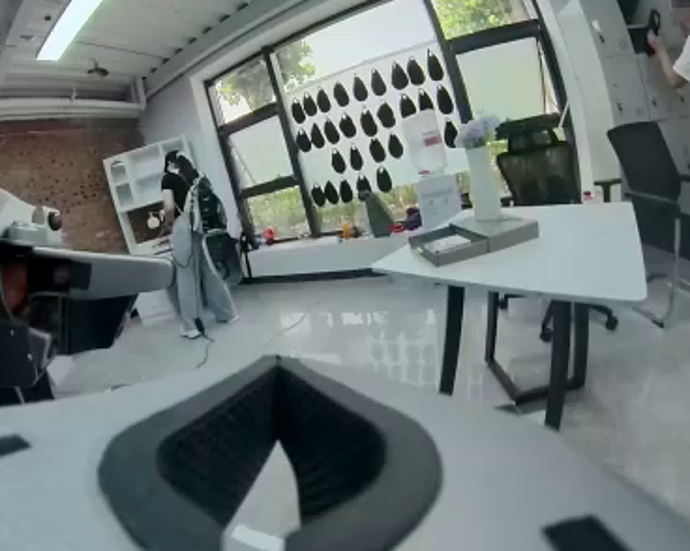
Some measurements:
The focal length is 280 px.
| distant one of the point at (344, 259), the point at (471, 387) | point at (344, 259) |
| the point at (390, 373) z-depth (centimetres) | 158 |
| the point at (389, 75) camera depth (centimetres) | 231 |
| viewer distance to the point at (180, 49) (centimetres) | 221 |
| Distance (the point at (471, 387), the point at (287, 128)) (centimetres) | 281 |
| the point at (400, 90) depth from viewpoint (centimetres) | 235 |
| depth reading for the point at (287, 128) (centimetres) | 273 |
